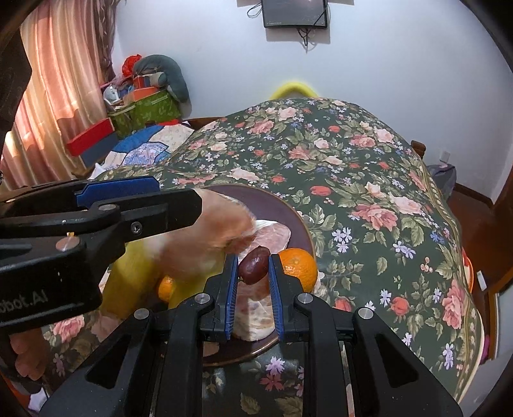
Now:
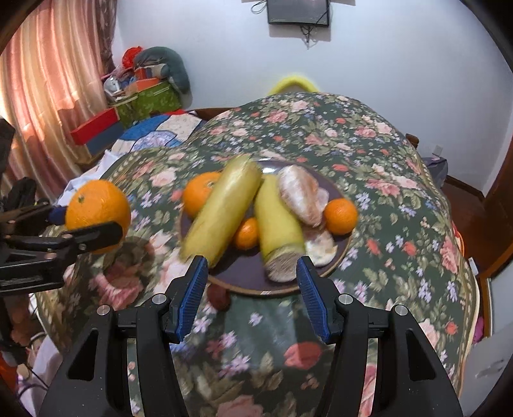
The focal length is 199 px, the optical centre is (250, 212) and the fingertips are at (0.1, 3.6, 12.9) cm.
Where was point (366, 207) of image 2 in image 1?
[345, 250]
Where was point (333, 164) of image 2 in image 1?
[312, 186]
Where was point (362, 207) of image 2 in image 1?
[339, 249]
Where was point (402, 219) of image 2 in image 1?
[395, 265]
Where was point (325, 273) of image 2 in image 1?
[259, 350]
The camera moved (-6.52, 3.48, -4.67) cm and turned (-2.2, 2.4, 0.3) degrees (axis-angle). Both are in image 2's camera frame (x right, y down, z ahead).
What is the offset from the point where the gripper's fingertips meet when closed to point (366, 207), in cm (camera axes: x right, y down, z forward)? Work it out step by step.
Match in image 1: (345, 250)
Lens distortion: too large to triangulate
Estimated depth ≈ 22.2 cm
Right of the camera ≈ 14.7 cm
Down from the camera ≈ -0.6 cm
From the fingertips = (right, down, depth) - fingertips = (14.7, -0.6, 22.2) - (0.1, 3.6, 12.9) = (14.6, -4.2, 9.3) cm
Between the fingers? no
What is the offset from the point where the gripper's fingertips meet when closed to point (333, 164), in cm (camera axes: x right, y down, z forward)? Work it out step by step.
Match in image 1: (312, 186)
Lens distortion: too large to triangulate
Estimated depth ≈ 30.2 cm
Right of the camera ≈ 13.7 cm
Down from the camera ≈ -8.0 cm
From the fingertips = (right, down, depth) - fingertips = (13.7, -8.0, 30.2) - (0.1, 3.6, 12.9) = (13.6, -11.6, 17.3) cm
Between the fingers? no
